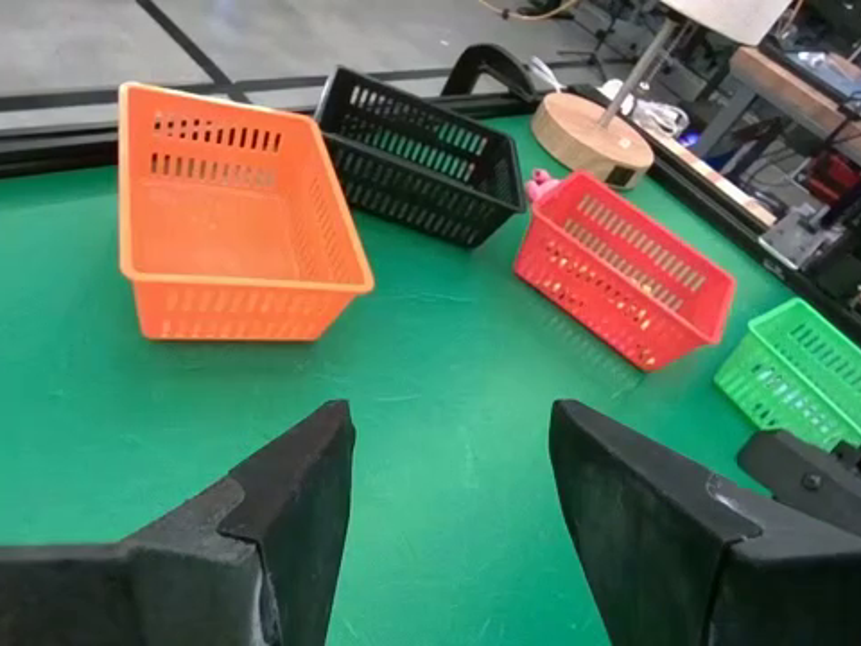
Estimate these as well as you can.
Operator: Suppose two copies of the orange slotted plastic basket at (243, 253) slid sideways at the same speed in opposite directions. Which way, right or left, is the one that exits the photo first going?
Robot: left
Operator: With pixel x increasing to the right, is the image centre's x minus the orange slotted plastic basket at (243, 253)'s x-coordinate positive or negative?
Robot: positive
